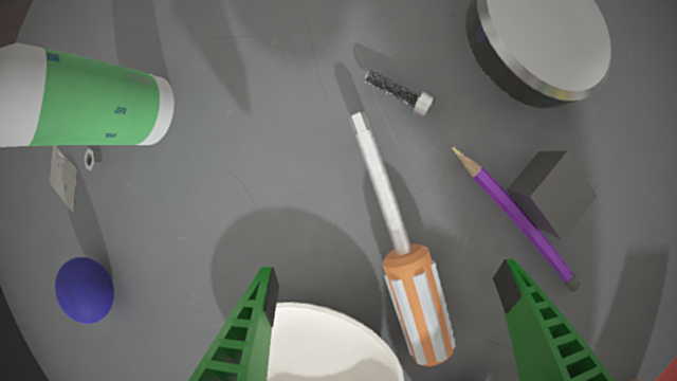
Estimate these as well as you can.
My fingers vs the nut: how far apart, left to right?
9.8 inches to the left
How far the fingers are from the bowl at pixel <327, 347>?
3.5 inches
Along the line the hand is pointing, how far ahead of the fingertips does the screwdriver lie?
0.4 inches
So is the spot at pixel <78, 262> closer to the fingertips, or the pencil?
The pencil
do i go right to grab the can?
Yes
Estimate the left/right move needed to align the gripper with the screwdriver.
0.3 inches to the right
